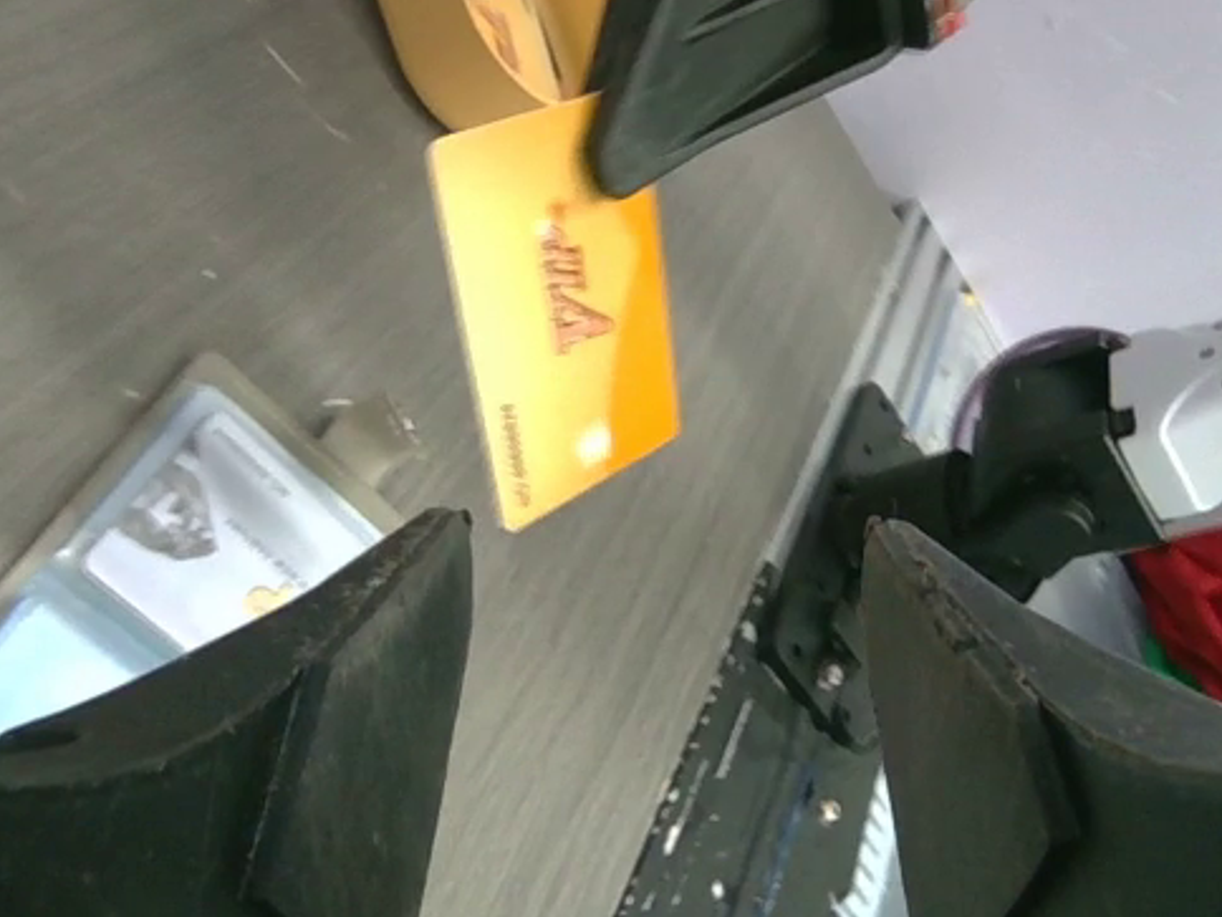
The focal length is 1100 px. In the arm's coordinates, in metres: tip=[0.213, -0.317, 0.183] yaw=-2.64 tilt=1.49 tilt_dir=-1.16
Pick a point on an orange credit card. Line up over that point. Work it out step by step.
Orange credit card: at (551, 246)
Spot straight below the gripper: (103, 751)
Error right in the image ≈ 0.010 m
Error up in the image ≈ 0.080 m
Image right, in the arm's axes = (cos(yaw), sin(yaw)) = (cos(-2.64), sin(-2.64)) = (-0.877, -0.481)
Image up, in the arm's axes = (-sin(yaw), cos(yaw)) = (0.481, -0.877)
Move = error right · image right + error up · image up = 0.010 · (-0.877, -0.481) + 0.080 · (0.481, -0.877) = (0.030, -0.075) m
Target = tip + move = (0.213, -0.317) + (0.030, -0.075) = (0.243, -0.392) m
Distance to move = √(0.030² + (-0.075)²) = 0.081 m
Already lined up (within 0.02 m)? 0.081 ≥ 0.02, so no
